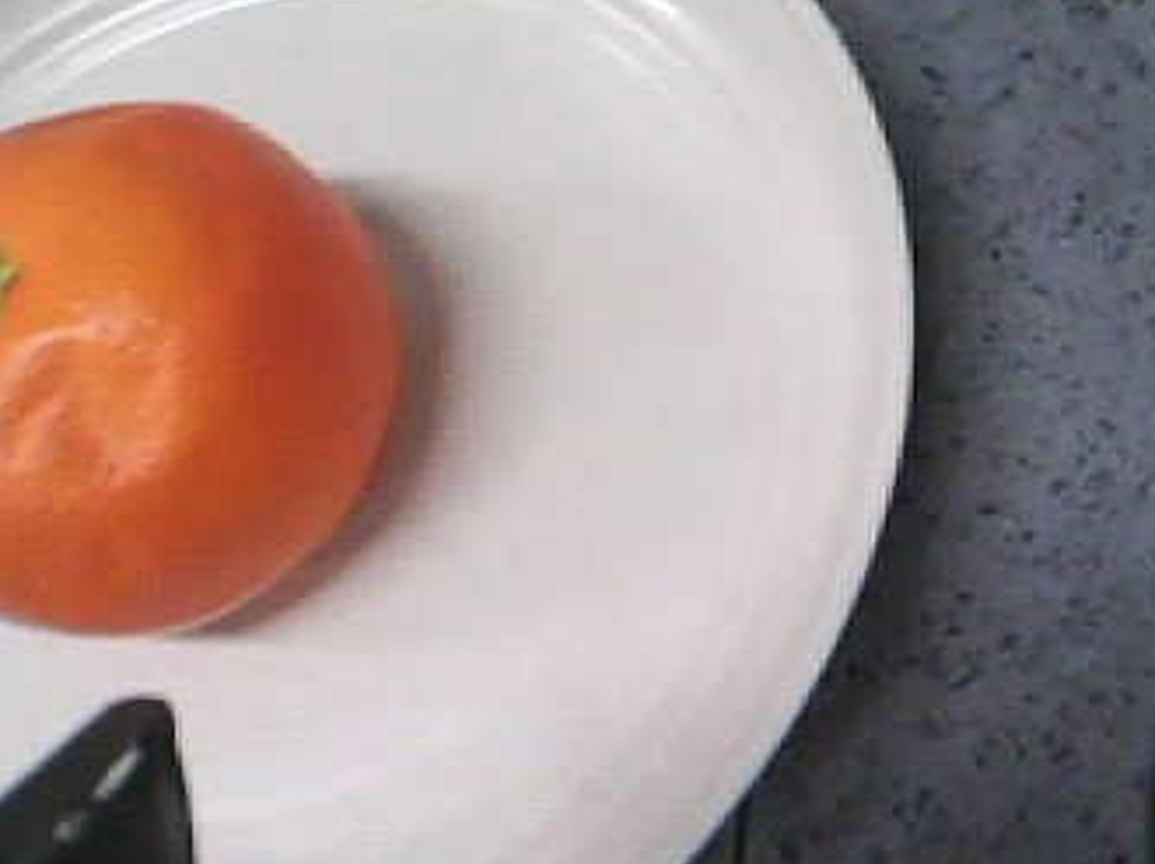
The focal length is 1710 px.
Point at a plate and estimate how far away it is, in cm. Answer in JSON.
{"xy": [593, 120], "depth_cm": 27.0}
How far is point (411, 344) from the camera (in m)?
0.26
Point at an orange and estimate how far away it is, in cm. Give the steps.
Pixel: (120, 337)
Edges: (120, 106), (120, 631)
Apparent size = 631 - 106 = 525 px
Actual size ≈ 6.7 cm
Depth = focal length · actual size / apparent size = 1710 · 6.7 / 525 = 21.8 cm
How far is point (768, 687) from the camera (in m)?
0.21
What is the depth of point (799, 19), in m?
0.24
